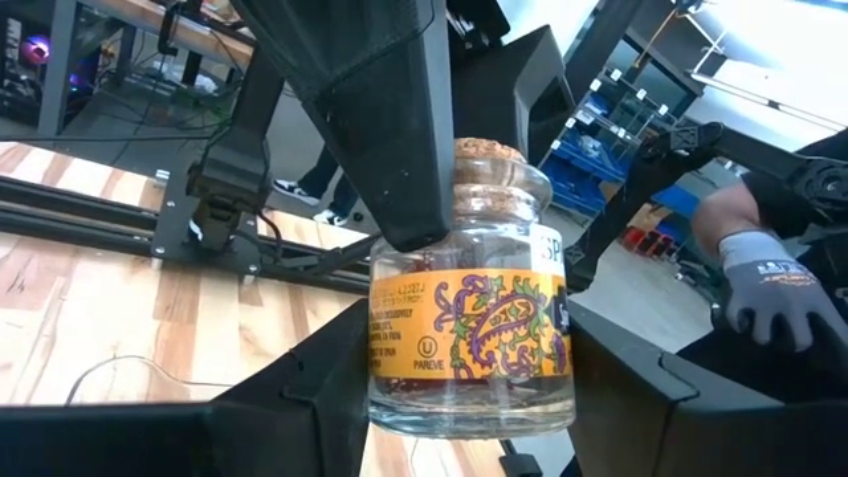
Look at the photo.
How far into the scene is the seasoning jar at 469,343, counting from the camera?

About 0.074m

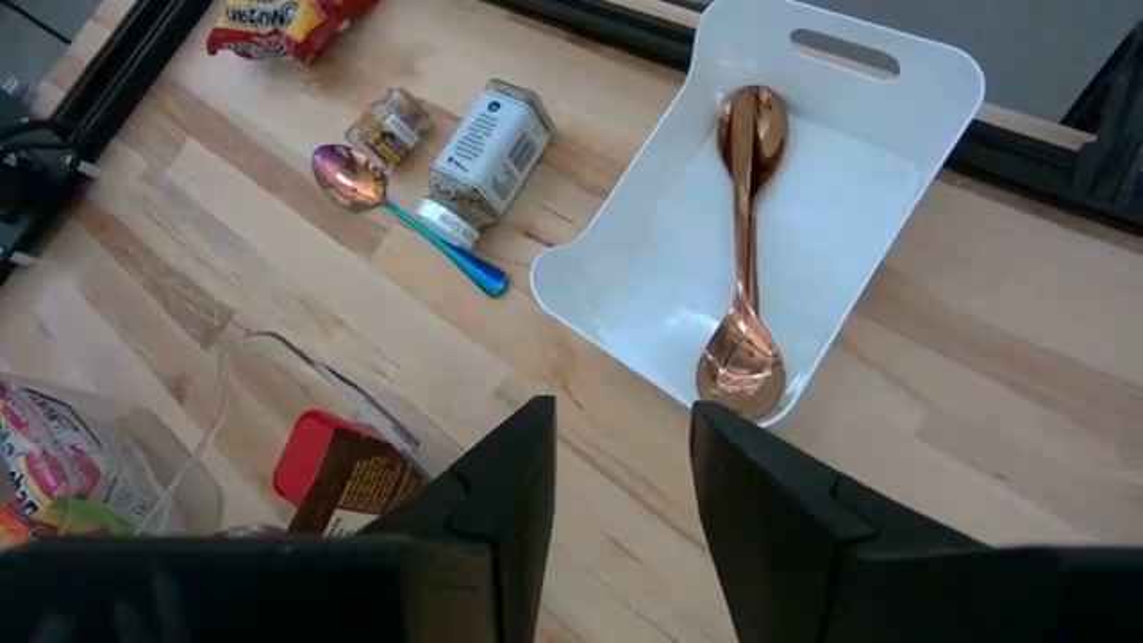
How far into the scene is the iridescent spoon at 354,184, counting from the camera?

About 0.429m

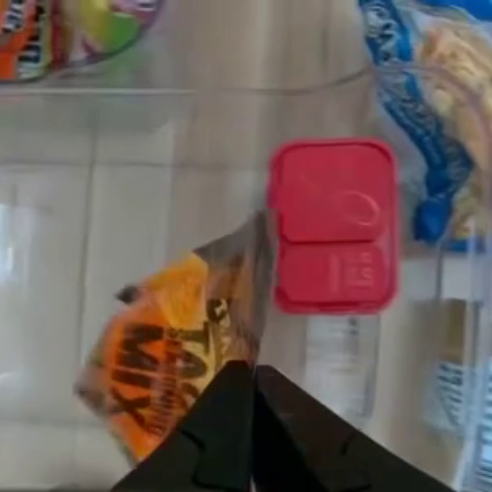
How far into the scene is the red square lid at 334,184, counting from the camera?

About 0.197m

